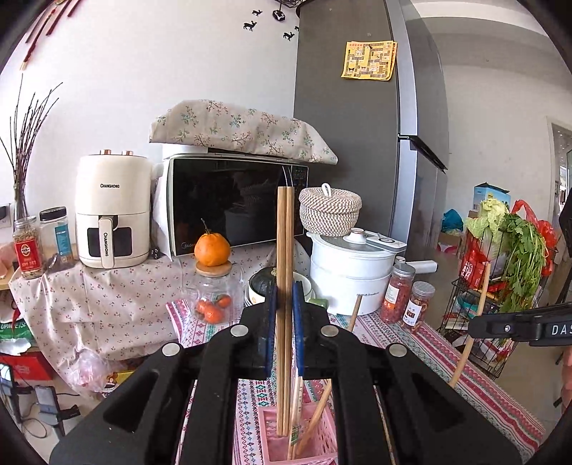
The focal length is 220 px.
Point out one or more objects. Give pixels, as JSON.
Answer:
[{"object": "pink utensil basket", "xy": [272, 433]}]

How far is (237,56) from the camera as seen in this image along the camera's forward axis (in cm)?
73.0

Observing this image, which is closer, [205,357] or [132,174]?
[205,357]

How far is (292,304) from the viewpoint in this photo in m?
0.115

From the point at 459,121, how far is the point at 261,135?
282.8 cm

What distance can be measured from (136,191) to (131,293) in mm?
264

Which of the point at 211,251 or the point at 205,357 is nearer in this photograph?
the point at 205,357

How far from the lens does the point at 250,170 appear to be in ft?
1.939

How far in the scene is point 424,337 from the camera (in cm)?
41.5

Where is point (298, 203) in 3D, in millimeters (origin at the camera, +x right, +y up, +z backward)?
(42, 98, -709)

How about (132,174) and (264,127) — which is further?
(264,127)

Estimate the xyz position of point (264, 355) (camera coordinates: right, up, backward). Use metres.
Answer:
(-0.008, -0.044, -0.072)

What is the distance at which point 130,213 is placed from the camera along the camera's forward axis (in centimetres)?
45.5

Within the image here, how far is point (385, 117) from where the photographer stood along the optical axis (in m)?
0.646

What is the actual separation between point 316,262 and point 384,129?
0.533m

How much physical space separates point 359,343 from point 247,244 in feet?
1.960

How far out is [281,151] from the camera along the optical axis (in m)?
0.615

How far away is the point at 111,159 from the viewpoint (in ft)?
1.262
